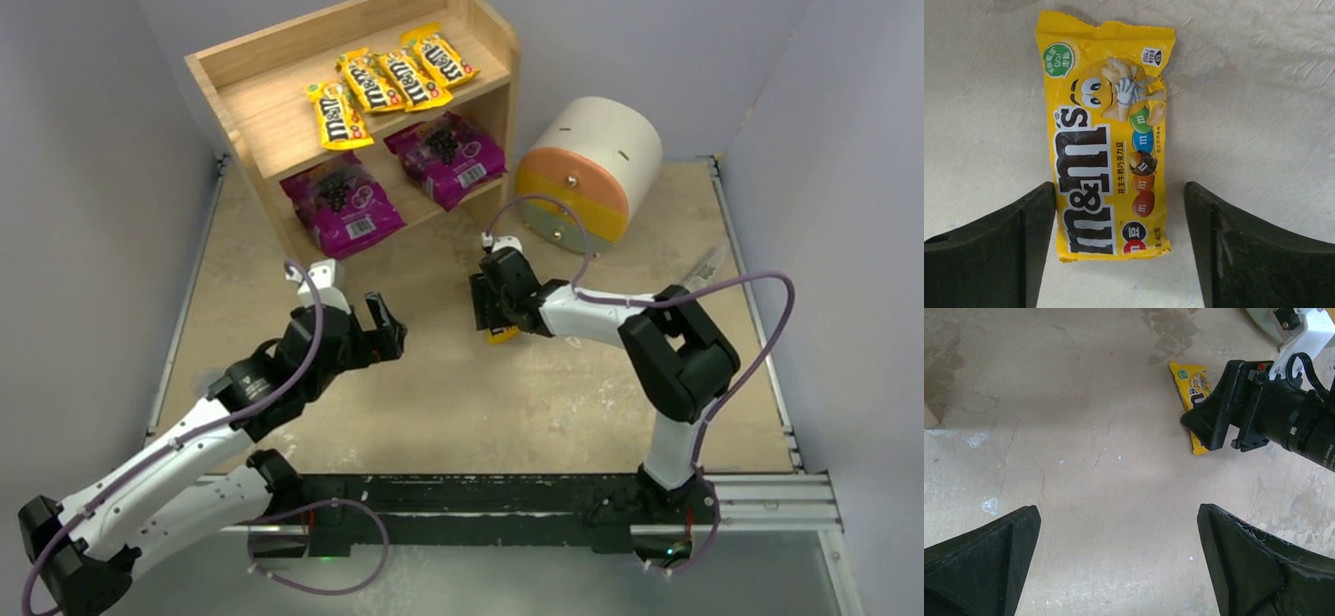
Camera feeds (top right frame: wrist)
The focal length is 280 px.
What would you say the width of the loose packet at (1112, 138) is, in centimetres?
Just about 5.5 centimetres.
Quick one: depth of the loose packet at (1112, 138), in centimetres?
Approximately 13.0 centimetres.
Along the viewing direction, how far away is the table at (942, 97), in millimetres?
The camera is 152 millimetres from the table at (942, 97).
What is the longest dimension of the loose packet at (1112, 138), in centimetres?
11.9 centimetres or so.
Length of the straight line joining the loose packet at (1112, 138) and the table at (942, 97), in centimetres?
About 10.0 centimetres apart.
